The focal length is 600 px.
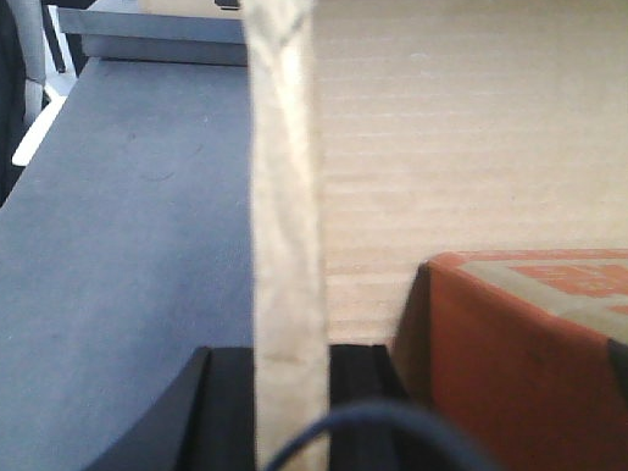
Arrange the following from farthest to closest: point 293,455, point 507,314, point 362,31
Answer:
point 362,31
point 507,314
point 293,455

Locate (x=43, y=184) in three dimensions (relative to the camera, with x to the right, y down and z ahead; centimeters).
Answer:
(-33.3, -6.2, 72.7)

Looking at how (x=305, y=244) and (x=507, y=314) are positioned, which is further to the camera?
(x=507, y=314)

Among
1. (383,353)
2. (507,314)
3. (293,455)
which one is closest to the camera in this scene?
(293,455)

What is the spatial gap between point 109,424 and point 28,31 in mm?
863

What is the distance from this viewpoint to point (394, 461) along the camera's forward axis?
0.253 feet

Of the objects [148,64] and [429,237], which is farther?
[148,64]

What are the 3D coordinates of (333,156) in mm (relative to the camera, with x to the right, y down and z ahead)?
(8, -33, 252)

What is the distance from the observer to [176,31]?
878 millimetres

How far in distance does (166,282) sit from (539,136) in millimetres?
440

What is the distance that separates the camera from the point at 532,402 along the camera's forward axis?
0.547ft

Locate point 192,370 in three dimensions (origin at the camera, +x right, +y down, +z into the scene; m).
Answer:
(-0.020, 0.022, 0.100)

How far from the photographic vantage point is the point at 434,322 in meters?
0.245

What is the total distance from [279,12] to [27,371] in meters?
0.524

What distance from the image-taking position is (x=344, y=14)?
24.2cm

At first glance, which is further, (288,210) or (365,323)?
(365,323)

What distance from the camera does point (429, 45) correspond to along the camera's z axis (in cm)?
25.0

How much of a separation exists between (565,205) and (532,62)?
6.2 centimetres

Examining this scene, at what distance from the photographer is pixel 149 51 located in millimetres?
893

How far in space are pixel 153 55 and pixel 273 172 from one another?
2.934 feet

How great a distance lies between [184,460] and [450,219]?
0.199m

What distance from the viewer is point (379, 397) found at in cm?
9.1

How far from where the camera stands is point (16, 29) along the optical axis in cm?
105.0
